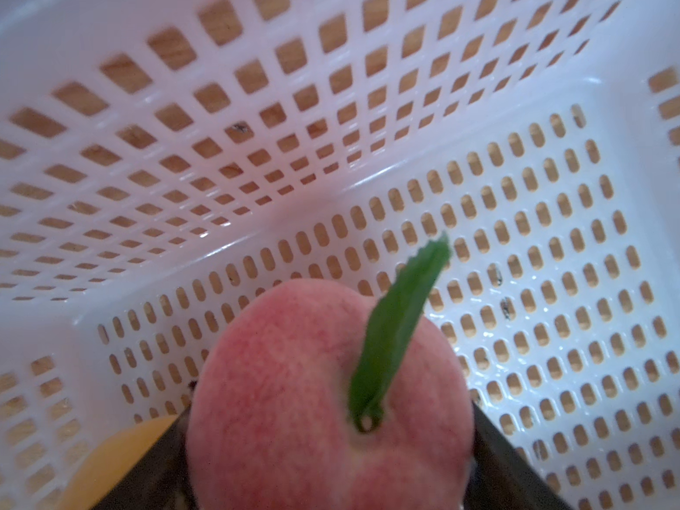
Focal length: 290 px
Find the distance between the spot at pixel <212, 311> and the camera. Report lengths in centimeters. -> 14.1
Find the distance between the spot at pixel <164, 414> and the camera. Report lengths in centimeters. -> 14.4
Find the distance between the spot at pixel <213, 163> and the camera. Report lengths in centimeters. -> 8.7
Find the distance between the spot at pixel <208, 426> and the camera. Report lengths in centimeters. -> 6.4
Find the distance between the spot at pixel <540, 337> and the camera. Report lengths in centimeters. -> 14.1
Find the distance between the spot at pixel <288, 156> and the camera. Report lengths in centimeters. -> 9.9
